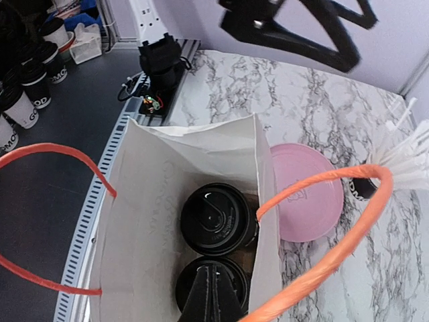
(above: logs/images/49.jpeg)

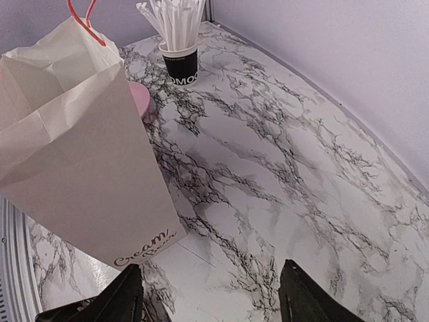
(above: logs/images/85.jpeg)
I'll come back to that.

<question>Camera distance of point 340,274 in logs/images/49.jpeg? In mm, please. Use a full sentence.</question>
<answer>Point 340,274 in logs/images/49.jpeg lies at roughly 351 millimeters from the camera.</answer>
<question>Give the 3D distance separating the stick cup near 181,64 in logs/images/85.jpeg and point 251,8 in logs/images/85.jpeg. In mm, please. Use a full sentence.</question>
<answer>Point 251,8 in logs/images/85.jpeg lies at a distance from the stick cup near 181,64 in logs/images/85.jpeg of about 361 millimeters.</answer>
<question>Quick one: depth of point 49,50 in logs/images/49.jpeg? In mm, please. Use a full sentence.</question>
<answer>The z-distance from the camera to point 49,50 in logs/images/49.jpeg is 501 millimeters.</answer>
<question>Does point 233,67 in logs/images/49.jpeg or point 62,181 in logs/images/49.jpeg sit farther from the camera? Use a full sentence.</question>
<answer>Between point 233,67 in logs/images/49.jpeg and point 62,181 in logs/images/49.jpeg, the object deeper in the scene is point 233,67 in logs/images/49.jpeg.</answer>
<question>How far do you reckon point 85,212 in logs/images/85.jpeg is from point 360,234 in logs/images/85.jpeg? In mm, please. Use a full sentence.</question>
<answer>A string stretched from point 85,212 in logs/images/85.jpeg to point 360,234 in logs/images/85.jpeg would measure 372 millimeters.</answer>
